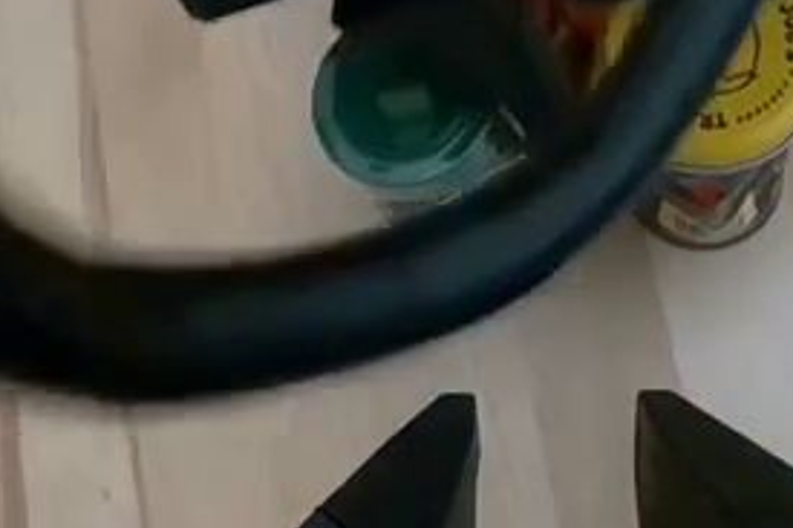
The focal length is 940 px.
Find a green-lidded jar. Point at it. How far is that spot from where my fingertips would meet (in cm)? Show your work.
Where the fingertips would meet: pixel (555, 423), depth ≈ 10.9 cm
Green-lidded jar: pixel (413, 128), depth ≈ 21.2 cm
Ahead = object depth − fingertip depth = 21.2 − 10.9 = 10.3 cm
Right of the fingertips ≈ -2.2 cm
Down from the fingertips ≈ -4.9 cm
Distance = √(ahead² + right² + down²) = √(10.3² + (-2.2)² + (-4.9)²) = 11.6 cm
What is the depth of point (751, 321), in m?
0.291
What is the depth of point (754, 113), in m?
0.196
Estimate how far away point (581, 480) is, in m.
0.293
